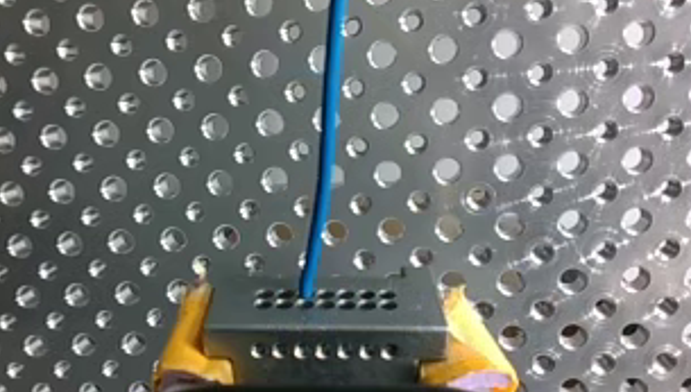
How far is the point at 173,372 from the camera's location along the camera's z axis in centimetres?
11.1

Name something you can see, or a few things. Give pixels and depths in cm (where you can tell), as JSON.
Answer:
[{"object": "thin blue cable", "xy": [327, 130]}, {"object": "connector", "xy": [325, 327], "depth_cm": 11.1}]

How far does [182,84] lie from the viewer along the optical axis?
0.237 meters

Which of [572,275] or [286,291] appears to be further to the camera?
[572,275]

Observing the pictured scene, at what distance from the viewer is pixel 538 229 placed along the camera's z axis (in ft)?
0.769

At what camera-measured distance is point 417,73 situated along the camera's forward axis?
0.230 meters

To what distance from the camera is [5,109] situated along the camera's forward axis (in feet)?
0.802

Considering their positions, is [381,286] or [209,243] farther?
[209,243]

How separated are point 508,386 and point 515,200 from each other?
0.410ft

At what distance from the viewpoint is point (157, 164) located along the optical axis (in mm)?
243

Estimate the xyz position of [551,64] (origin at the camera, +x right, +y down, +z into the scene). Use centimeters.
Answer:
(6.6, -4.2, 22.5)

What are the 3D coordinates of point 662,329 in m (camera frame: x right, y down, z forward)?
(0.108, 0.046, 0.237)

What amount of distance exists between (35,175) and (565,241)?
0.625 ft

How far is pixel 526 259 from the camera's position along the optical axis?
23.7 centimetres

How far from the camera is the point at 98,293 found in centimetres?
25.4

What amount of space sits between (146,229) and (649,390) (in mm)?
187

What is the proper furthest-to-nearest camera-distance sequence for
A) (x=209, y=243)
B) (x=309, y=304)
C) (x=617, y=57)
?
(x=209, y=243) > (x=617, y=57) > (x=309, y=304)

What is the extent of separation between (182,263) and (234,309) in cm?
14.0
